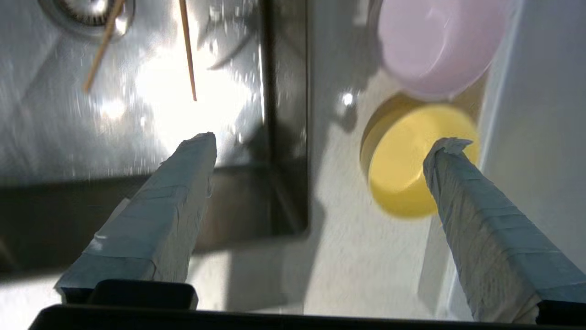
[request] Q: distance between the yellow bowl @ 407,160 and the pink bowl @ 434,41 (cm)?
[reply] 12.3 centimetres.
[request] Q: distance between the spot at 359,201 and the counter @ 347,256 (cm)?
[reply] 7.8 centimetres.
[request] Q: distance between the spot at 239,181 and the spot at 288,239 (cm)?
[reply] 17.6 centimetres.
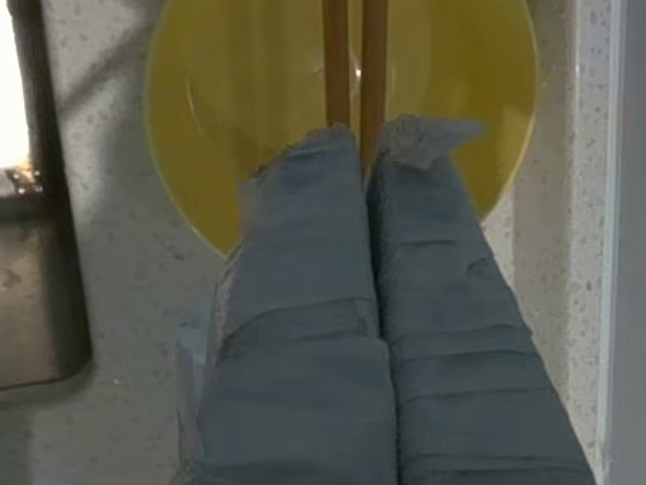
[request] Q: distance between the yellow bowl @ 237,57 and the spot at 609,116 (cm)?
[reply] 12.4 centimetres.
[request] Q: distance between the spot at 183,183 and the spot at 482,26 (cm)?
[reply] 10.6 centimetres.
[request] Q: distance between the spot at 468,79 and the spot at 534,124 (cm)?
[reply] 2.6 centimetres.
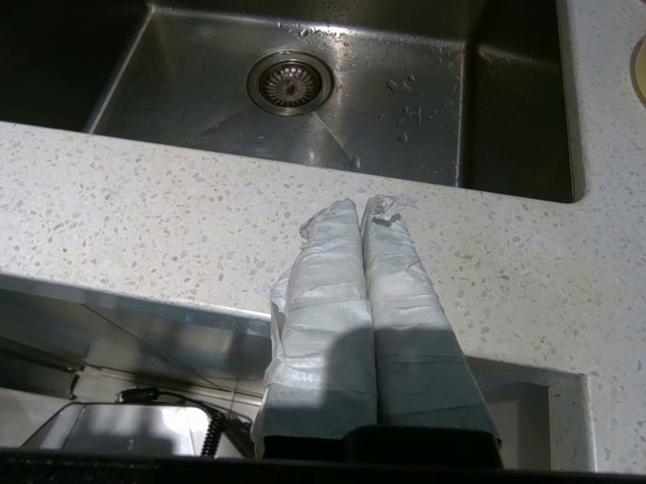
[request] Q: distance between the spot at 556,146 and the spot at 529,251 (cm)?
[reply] 10.4 centimetres.
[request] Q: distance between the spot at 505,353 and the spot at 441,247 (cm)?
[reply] 6.4 centimetres.
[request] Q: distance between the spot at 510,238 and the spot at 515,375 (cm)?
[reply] 7.4 centimetres.
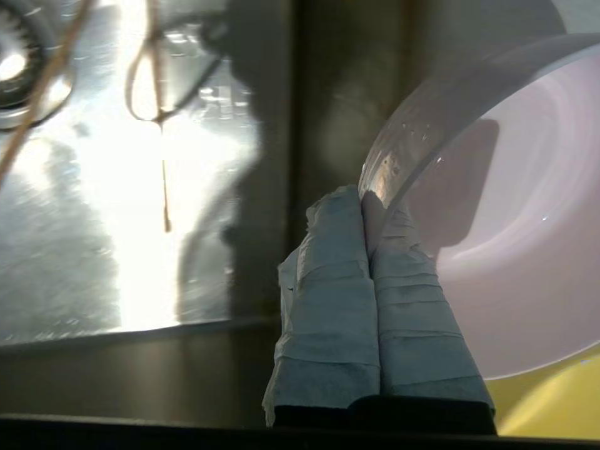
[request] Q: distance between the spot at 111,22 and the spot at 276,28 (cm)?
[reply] 13.8 centimetres.
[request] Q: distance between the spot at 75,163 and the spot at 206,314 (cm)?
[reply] 19.8 centimetres.
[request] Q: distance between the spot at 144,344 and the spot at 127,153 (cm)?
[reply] 20.0 centimetres.
